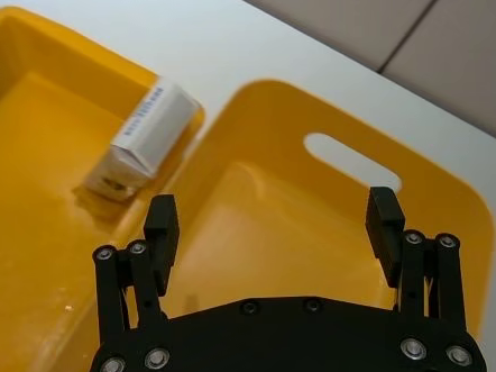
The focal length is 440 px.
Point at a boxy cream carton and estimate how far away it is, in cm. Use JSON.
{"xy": [153, 128], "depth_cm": 27.3}
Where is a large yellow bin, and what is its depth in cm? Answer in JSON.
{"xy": [2, 128], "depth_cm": 35.7}
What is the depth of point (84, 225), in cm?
34.1
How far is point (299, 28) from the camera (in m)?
0.52
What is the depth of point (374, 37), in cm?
48.6
